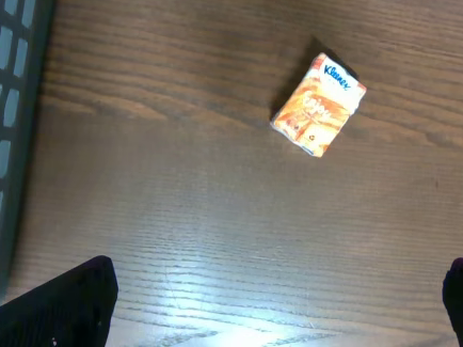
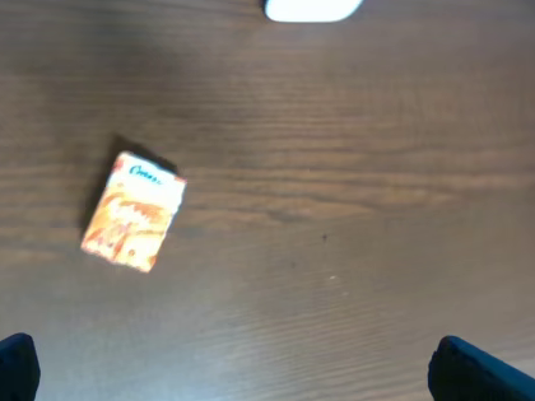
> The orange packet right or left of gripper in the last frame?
left
